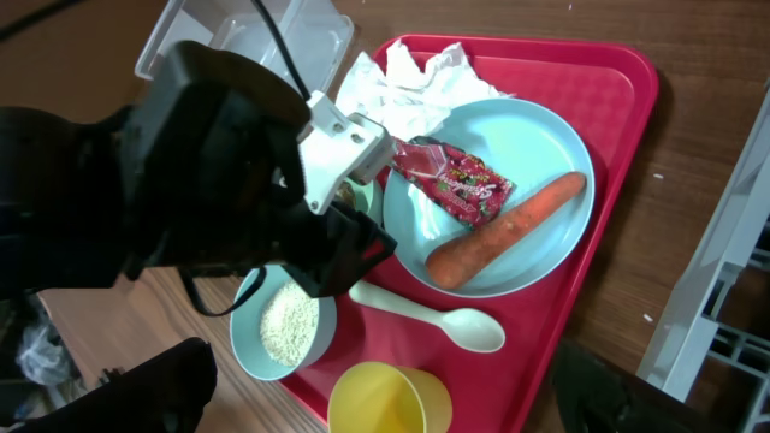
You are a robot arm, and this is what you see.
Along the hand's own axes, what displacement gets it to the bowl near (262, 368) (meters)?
The fingertips will meet the bowl near (262, 368) after a gripper-frame move of 0.120 meters to the left, 0.230 meters down and 0.218 meters forward.
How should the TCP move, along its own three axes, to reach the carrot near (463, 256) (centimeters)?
You'd move 6.4 centimeters to the right, 8.7 centimeters down and 19.7 centimeters forward.
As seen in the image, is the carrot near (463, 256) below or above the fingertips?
The carrot near (463, 256) appears above the fingertips in the image.
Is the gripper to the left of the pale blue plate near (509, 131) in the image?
yes
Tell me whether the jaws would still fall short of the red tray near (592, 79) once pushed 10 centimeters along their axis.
yes
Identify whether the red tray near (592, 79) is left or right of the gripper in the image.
Right, as far as I can tell.
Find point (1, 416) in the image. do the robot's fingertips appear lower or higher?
The robot's fingertips are higher in the image.
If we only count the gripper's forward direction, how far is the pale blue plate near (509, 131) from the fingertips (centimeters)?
About 28.9 centimeters along the axis.
